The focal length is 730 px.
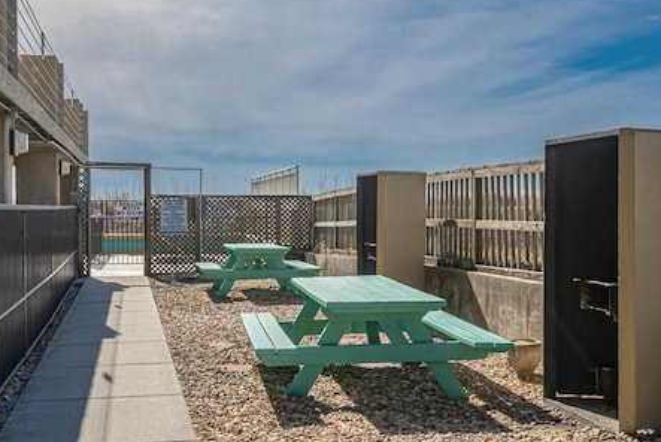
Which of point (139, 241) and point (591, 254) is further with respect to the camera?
point (139, 241)

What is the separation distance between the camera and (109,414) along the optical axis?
5055 mm

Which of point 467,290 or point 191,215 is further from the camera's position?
point 191,215

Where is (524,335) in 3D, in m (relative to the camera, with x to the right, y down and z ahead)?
(1.85, 1.09, 6.99)

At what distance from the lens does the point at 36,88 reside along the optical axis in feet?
45.9

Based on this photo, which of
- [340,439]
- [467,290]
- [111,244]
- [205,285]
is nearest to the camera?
[340,439]

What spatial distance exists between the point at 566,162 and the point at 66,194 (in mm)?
14411

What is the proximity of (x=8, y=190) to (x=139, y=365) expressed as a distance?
3449 millimetres

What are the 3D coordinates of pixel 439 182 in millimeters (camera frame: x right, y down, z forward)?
(1362, -476, 9134)

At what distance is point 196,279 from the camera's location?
51.6 ft

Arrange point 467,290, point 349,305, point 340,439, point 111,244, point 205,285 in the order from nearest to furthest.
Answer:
point 340,439 < point 349,305 < point 467,290 < point 205,285 < point 111,244

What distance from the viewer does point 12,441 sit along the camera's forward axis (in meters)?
4.47

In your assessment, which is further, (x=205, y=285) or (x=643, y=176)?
(x=205, y=285)

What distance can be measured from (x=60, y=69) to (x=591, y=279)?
43.1ft

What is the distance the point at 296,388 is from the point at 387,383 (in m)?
0.89

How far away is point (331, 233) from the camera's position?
14.7 meters

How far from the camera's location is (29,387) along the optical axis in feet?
19.4

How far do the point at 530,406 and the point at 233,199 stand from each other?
41.0ft

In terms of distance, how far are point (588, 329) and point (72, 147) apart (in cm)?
1244

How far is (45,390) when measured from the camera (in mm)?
5819

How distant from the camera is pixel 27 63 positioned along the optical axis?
13097 millimetres

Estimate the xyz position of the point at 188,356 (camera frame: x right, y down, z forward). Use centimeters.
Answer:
(-140, 133, 727)

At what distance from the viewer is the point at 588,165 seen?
5.80 metres
